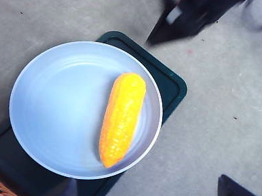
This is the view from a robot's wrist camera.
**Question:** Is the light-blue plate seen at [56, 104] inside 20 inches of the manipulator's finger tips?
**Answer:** yes

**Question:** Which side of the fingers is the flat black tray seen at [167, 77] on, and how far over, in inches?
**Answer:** 1.2 inches to the right

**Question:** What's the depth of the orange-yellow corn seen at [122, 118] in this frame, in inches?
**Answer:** 16.3 inches

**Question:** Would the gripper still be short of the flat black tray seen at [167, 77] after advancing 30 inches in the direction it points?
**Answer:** no

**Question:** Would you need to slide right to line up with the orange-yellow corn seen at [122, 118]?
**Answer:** no

